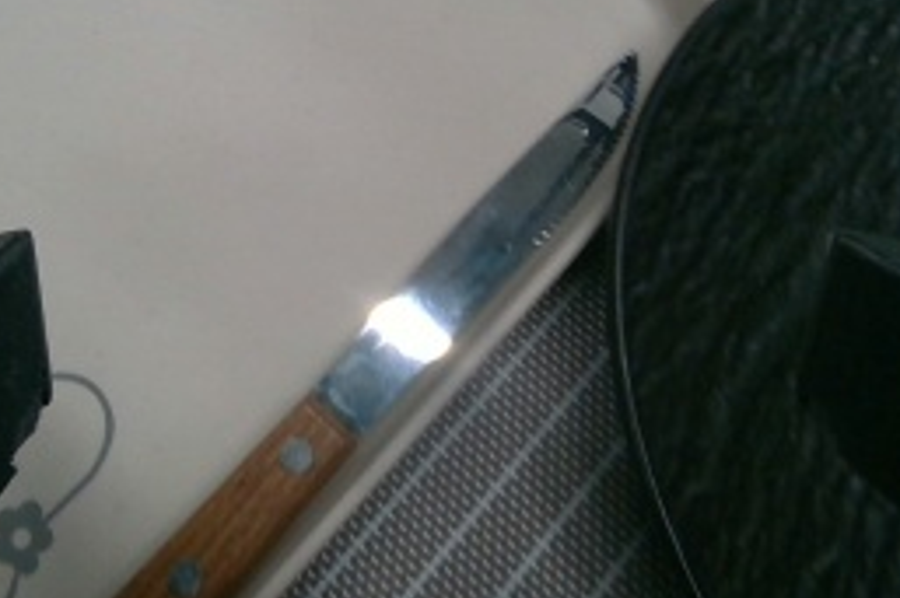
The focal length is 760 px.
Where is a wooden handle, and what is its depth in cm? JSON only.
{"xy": [239, 515], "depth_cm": 13.8}
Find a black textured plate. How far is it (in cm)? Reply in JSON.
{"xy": [870, 194], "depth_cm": 15.6}
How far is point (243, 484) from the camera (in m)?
0.141
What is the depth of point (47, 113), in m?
0.172
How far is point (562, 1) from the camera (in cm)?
18.4
